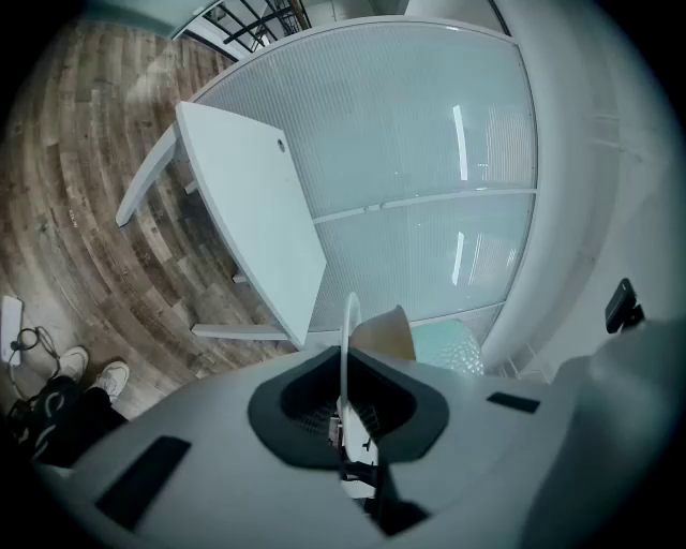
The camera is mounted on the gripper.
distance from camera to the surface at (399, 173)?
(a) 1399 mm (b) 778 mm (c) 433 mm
(b) 778 mm

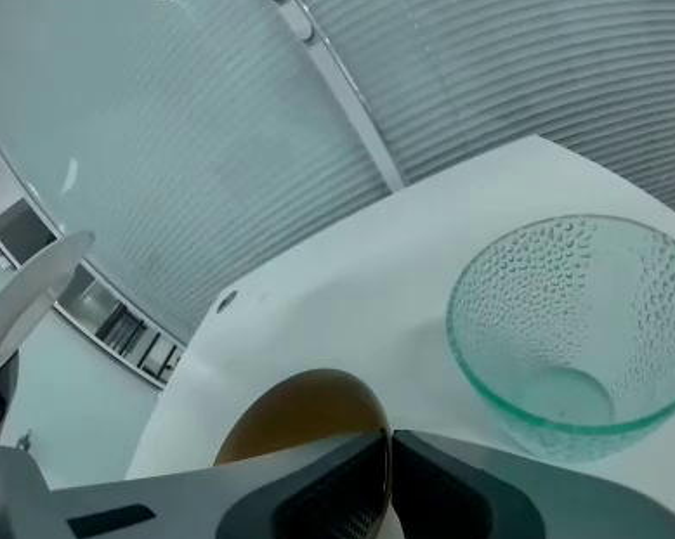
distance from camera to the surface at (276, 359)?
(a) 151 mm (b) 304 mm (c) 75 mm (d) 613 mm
(b) 304 mm

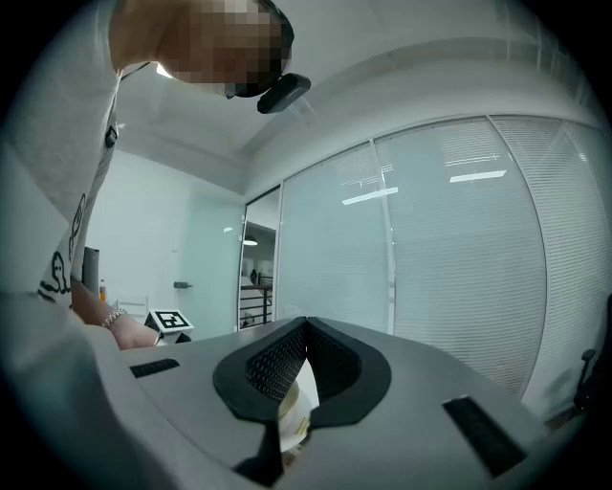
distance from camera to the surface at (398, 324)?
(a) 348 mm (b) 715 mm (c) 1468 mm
(b) 715 mm

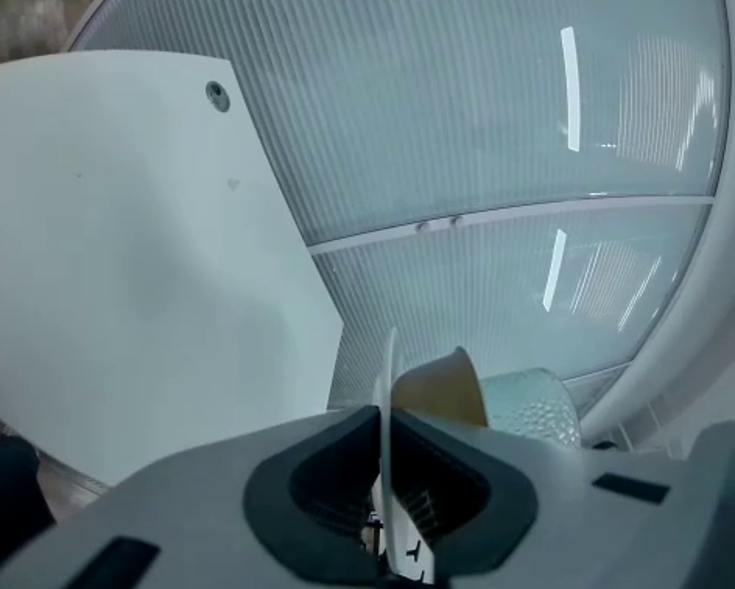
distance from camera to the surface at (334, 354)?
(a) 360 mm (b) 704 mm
(b) 704 mm

